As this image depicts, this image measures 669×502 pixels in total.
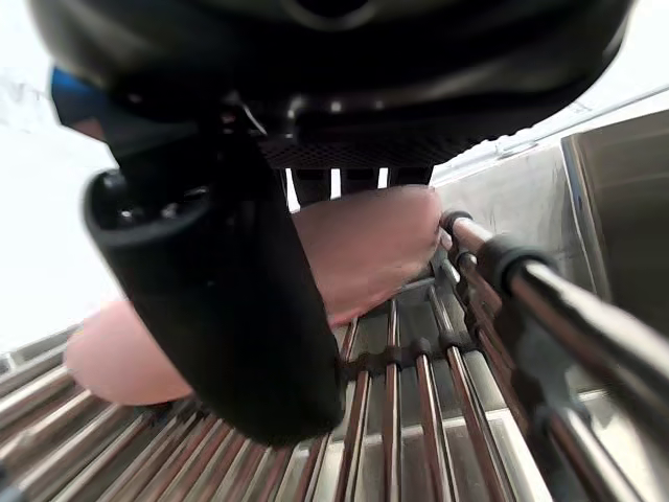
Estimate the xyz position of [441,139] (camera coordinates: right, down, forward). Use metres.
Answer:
(0.021, -0.024, 0.065)

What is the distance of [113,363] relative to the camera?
10.7 centimetres

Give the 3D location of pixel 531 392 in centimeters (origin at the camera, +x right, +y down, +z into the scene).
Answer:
(4.1, 3.0, 6.7)

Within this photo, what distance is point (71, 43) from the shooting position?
0.133 ft

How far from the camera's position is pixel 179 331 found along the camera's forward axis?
5.6 cm

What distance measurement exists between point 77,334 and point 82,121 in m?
0.102

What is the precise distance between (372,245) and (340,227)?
10mm

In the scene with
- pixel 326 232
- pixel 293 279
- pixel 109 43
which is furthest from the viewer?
pixel 326 232

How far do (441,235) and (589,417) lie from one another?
0.055 meters

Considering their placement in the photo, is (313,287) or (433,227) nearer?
(313,287)

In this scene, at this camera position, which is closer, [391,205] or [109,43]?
[109,43]

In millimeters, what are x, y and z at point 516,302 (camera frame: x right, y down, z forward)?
(36, 10, 64)

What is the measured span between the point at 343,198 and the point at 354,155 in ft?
0.070

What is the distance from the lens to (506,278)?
0.067 m

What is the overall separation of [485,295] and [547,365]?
2.4cm

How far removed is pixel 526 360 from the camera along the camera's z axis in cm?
6.7

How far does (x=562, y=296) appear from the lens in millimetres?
53

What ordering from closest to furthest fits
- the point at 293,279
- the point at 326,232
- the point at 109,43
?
the point at 109,43, the point at 293,279, the point at 326,232

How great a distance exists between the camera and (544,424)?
0.210 feet

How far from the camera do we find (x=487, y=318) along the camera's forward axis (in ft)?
0.278

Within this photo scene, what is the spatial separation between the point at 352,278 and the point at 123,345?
0.082 metres

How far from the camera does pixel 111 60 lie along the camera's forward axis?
0.042 metres

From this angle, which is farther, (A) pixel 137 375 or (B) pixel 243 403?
(A) pixel 137 375
